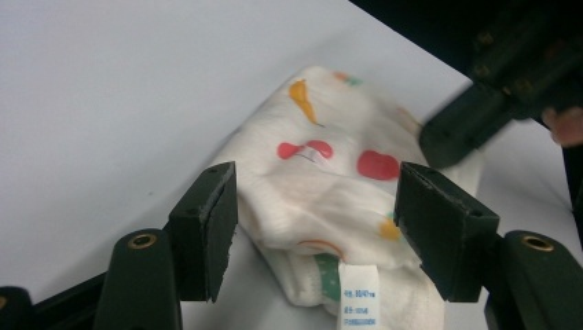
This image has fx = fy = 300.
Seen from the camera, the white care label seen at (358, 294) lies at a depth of 119 millimeters.
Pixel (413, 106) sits 279 millimeters from the camera.
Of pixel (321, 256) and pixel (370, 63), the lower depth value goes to pixel (321, 256).
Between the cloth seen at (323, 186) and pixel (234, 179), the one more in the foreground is pixel (234, 179).
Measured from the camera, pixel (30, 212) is 110 millimeters away.
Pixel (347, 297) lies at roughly 118 millimeters from the camera.
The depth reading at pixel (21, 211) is 109 millimeters.
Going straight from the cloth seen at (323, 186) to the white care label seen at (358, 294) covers 46 millimeters.
